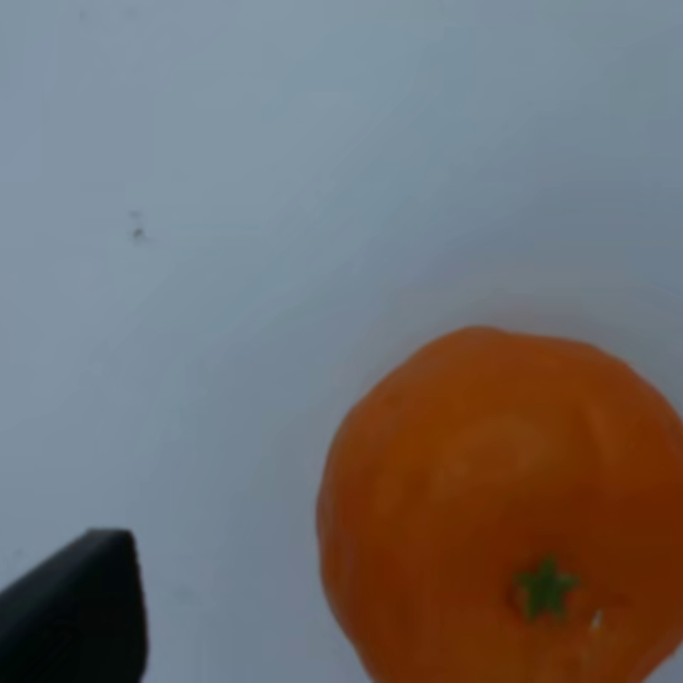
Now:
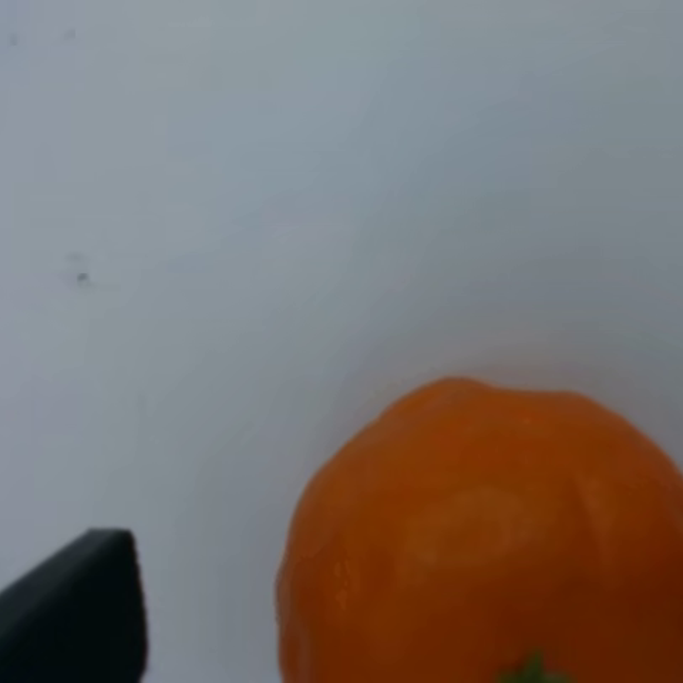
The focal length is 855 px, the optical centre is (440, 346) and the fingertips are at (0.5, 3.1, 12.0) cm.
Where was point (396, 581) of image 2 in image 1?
[431, 492]
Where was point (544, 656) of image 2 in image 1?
[557, 560]
